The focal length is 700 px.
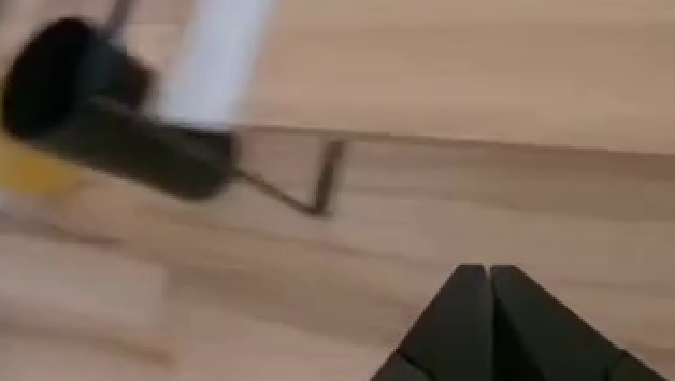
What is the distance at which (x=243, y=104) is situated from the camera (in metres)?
0.298

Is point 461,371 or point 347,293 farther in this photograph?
point 347,293

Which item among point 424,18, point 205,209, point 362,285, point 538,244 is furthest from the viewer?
point 205,209

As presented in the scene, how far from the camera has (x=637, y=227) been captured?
1.138 ft

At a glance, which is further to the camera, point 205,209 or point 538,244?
point 205,209

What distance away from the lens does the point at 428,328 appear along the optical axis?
8.1cm

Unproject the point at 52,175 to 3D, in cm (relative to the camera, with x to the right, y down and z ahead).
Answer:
(-20.9, -1.2, 54.9)

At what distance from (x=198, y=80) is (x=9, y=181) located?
0.279m

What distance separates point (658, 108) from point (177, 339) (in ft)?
1.156

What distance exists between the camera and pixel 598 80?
223 millimetres

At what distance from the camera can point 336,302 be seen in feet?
1.384

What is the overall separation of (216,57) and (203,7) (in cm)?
3.1

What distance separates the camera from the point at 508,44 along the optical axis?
24.4 cm

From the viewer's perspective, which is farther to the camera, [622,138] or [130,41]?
[130,41]

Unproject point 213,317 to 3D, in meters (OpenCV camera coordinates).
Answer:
(-0.077, 0.081, 0.462)

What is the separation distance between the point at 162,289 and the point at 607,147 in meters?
0.352

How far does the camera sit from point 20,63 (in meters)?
0.421

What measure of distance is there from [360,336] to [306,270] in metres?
0.058

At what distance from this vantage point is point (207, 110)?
0.307 m

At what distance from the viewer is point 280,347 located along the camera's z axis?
430mm

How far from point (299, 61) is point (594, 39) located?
12.0 centimetres

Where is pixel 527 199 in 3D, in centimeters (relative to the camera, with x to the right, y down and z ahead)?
(10.8, 0.5, 38.2)

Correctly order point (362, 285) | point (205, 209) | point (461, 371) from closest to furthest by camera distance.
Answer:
point (461, 371)
point (362, 285)
point (205, 209)
